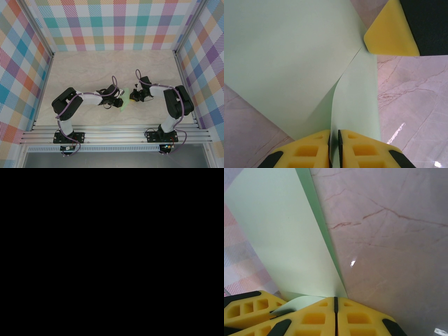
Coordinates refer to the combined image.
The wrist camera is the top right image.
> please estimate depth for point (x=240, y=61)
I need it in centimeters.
7.3 cm
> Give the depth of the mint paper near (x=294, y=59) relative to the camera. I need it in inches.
3.4 in
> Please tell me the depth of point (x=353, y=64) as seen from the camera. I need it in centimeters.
10.3 cm
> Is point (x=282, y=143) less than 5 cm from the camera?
no
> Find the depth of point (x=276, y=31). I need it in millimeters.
81 mm
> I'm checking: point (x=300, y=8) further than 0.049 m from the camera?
yes
